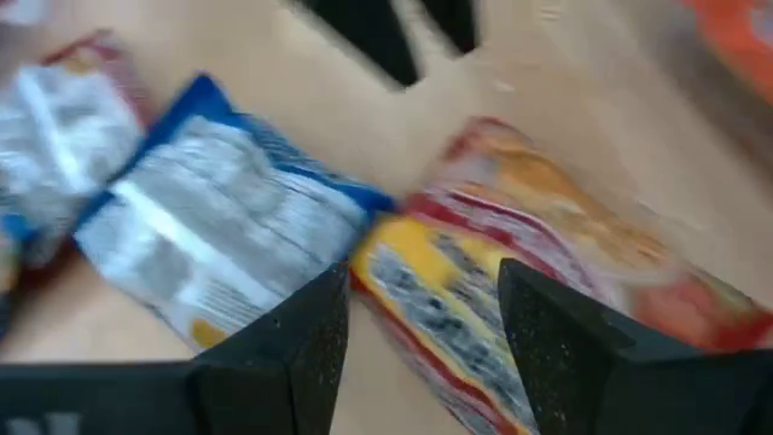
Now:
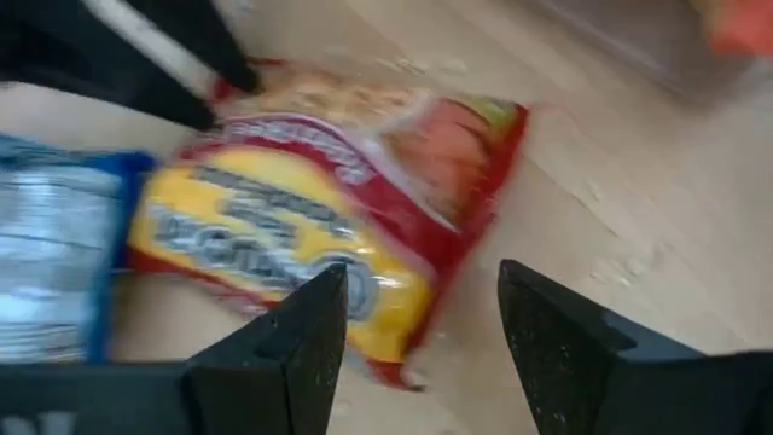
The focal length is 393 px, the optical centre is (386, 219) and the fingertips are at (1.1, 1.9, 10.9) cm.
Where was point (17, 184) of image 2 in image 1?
[286, 186]
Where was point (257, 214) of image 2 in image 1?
[481, 305]
